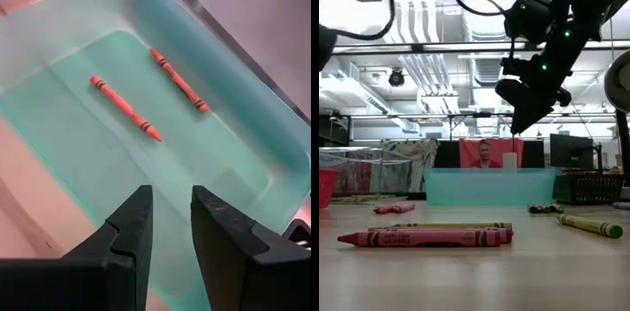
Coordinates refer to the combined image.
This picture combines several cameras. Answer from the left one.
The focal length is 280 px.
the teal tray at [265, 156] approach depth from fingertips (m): 0.177
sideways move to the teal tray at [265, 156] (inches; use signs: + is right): +4.3
